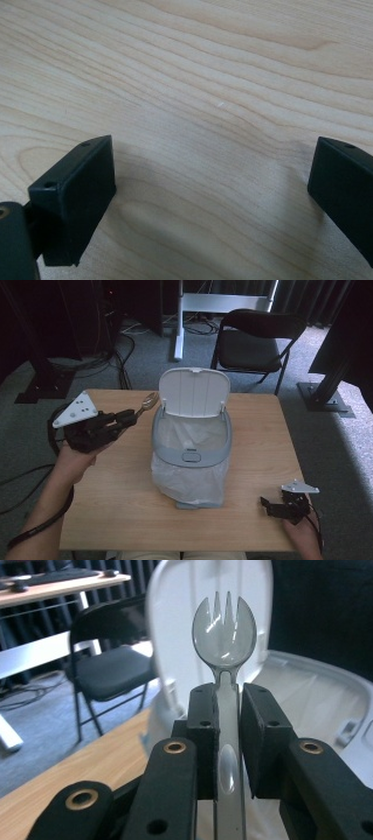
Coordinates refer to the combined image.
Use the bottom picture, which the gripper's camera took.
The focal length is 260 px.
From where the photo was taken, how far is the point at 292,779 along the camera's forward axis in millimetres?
71

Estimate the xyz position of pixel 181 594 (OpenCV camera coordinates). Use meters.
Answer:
(-0.004, -0.080, 0.200)

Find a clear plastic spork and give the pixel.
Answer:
(224, 630)

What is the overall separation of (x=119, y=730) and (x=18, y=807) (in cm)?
22.7

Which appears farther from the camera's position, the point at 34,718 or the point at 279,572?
the point at 34,718

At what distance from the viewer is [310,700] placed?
0.30 meters

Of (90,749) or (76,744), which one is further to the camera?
(76,744)

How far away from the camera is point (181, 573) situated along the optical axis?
19.3 cm

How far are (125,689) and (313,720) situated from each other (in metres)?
0.93

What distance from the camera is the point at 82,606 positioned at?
198.6 centimetres

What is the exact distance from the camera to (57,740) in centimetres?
154.0

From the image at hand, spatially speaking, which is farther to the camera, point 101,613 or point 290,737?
point 101,613

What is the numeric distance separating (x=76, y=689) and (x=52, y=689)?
3.383 feet

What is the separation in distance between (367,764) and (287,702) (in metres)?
0.16

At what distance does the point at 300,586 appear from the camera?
48.54 inches

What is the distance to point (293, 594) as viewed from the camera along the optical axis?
126.7cm

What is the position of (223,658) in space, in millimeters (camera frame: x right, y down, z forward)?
(17, -18, 116)

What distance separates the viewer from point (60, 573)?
1.69 m
